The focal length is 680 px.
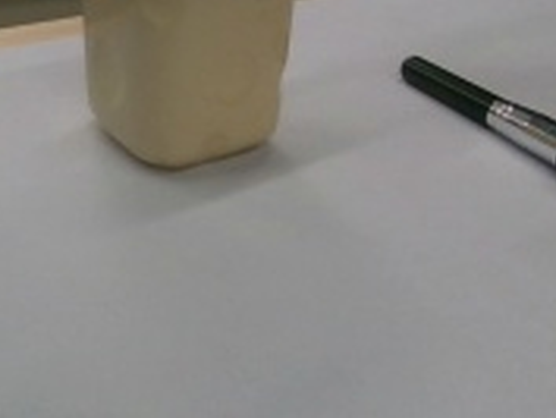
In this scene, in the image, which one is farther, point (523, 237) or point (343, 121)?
point (343, 121)

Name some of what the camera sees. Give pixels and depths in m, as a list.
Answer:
- cup (190, 26): 0.284 m

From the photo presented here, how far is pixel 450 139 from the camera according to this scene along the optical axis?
387 millimetres

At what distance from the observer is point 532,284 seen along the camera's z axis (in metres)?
0.28

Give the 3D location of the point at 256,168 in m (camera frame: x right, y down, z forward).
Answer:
(-0.012, -0.020, 0.339)

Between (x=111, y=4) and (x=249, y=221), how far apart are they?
0.369 ft

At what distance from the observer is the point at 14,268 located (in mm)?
253

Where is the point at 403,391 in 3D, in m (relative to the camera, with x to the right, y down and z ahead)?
(0.040, 0.059, 0.226)

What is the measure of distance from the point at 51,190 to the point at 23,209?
0.71 inches

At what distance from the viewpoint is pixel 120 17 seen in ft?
0.95

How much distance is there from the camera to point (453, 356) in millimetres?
243

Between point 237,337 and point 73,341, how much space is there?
5.6 centimetres

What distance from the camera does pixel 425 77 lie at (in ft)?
1.41

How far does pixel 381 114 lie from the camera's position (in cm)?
40.5

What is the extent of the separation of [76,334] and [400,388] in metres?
0.11

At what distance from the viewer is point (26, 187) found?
0.30 metres

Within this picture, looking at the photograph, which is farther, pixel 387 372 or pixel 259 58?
pixel 259 58

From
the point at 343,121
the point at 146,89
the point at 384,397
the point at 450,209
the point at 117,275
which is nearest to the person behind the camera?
the point at 384,397
